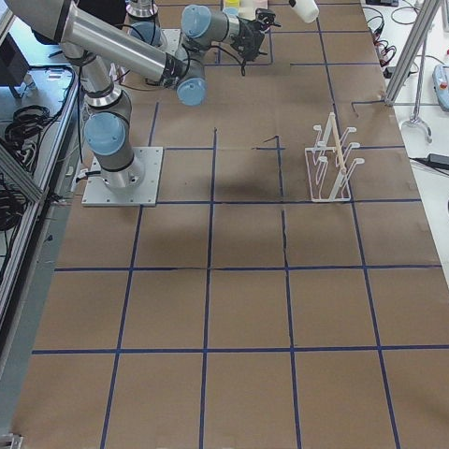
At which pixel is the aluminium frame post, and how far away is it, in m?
(423, 18), 1.101 m
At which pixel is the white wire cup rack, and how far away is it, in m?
(329, 170), 1.227 m
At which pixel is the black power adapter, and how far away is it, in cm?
(440, 161), 133.4 cm
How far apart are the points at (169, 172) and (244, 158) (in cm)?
27.7
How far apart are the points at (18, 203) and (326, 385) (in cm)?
189.0
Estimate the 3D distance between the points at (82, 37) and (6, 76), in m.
1.96
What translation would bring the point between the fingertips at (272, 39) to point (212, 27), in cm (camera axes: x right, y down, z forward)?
-17.3, 7.1, -19.7
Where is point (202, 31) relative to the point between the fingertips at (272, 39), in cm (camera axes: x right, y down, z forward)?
-20.0, 8.4, -20.4
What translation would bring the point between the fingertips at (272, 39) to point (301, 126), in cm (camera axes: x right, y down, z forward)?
13.4, 21.1, 25.0
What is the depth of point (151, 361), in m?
0.93
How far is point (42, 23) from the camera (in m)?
0.72
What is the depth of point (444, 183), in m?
1.30
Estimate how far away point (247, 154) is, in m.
1.28
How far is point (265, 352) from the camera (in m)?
0.94
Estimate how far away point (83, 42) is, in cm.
77.3
